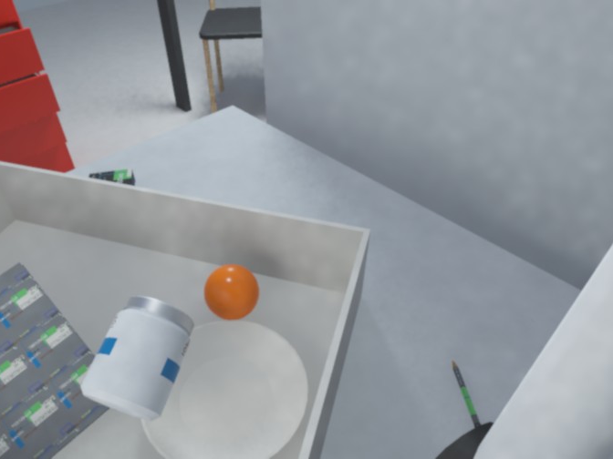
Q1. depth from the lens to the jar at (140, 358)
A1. About 41.9cm.

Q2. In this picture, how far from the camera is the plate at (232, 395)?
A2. About 52.2cm.

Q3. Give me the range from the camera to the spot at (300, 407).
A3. About 49.4cm.

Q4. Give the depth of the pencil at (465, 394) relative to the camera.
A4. About 53.3cm.

